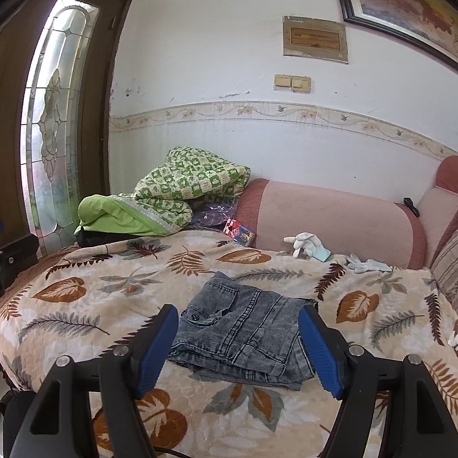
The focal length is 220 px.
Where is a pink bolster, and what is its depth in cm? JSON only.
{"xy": [330, 222], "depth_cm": 71.3}
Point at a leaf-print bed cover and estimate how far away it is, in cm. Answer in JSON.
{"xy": [92, 292], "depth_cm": 42.9}
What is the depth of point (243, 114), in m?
0.89
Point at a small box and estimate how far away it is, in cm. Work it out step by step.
Position in the image: (241, 231)
Endpoints: (225, 223), (251, 242)
Apparent span = √((251 − 225)² + (242 − 223)²) = 32 px
Actual span ≈ 12.2 cm
Distance from the camera = focal length × actual span ÷ apparent span = 220 × 12.2 ÷ 32 = 83.9 cm
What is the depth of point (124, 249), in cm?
64.1
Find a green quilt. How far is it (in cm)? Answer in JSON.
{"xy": [176, 190], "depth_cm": 74.1}
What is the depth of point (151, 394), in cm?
24.5
